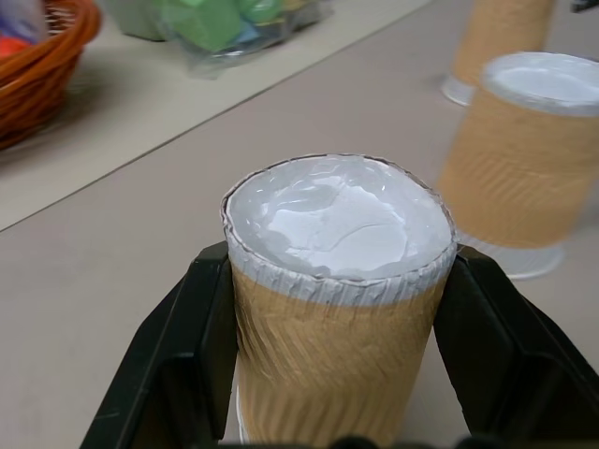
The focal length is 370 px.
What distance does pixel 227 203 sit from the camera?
0.090 metres

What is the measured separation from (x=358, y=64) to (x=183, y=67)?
0.176m

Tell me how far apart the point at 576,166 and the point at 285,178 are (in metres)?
0.112

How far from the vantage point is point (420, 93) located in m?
0.311

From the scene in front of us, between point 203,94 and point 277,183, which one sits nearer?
point 277,183

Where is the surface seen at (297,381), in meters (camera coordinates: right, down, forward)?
(0.000, 0.032, 0.075)

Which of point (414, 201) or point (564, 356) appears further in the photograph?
point (414, 201)

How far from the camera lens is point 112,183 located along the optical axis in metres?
0.235

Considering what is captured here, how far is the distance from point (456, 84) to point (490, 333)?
0.273m

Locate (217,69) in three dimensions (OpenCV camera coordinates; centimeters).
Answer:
(-8.1, -15.7, 36.8)

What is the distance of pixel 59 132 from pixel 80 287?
17.4 cm

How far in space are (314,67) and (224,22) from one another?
0.327 ft

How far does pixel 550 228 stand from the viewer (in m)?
0.152

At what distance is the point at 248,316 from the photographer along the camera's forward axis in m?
0.077

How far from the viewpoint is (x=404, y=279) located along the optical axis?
0.069 m

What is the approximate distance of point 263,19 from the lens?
0.389m

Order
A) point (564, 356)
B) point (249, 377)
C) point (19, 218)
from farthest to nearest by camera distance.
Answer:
1. point (19, 218)
2. point (249, 377)
3. point (564, 356)

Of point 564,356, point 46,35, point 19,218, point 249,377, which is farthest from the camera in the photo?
point 46,35

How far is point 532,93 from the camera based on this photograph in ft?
0.429

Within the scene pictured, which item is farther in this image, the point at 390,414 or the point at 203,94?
the point at 203,94

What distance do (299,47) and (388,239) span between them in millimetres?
384

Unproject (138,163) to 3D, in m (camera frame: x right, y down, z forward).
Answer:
(-0.109, -0.043, 0.252)

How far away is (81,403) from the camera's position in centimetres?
13.0
